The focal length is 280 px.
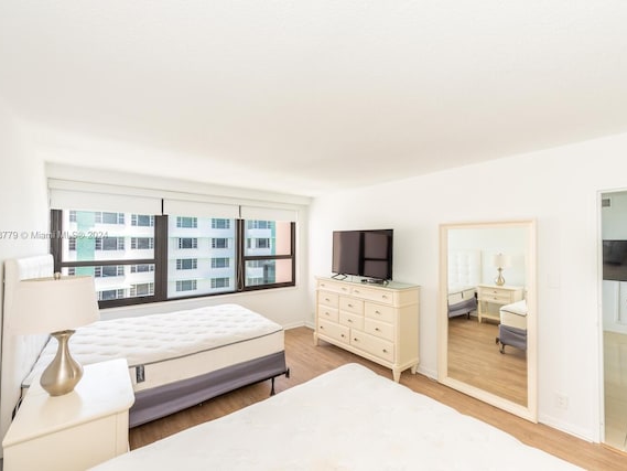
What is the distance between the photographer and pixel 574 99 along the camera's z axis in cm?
156

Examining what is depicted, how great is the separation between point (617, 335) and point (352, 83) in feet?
18.9

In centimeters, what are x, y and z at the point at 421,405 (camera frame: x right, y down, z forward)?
(61, 96, 158)

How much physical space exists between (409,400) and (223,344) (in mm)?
1691

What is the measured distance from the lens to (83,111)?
1.84 metres

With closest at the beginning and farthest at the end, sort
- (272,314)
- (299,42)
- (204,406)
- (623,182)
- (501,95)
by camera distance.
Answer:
(299,42) < (501,95) < (623,182) < (204,406) < (272,314)

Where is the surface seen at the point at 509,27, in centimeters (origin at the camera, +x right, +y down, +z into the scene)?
(73, -78, 103)

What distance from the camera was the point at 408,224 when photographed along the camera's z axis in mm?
3521

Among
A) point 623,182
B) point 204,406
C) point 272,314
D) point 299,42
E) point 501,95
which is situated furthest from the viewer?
point 272,314

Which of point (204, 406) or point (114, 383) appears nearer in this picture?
point (114, 383)

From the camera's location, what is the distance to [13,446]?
48.7 inches

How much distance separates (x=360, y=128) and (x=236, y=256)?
3210 mm

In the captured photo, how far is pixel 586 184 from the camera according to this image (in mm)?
2183

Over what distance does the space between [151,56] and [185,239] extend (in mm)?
3278

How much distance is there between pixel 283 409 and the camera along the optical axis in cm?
157

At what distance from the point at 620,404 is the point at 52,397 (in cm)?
439

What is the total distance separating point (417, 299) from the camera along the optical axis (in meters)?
3.34

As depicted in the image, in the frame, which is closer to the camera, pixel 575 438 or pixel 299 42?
pixel 299 42

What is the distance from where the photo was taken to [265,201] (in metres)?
4.64

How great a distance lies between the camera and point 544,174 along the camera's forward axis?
7.88 feet

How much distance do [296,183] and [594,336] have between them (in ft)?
11.1

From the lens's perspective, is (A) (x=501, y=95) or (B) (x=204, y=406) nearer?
(A) (x=501, y=95)

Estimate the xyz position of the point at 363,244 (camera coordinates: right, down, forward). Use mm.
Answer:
(683, 120, 3826)
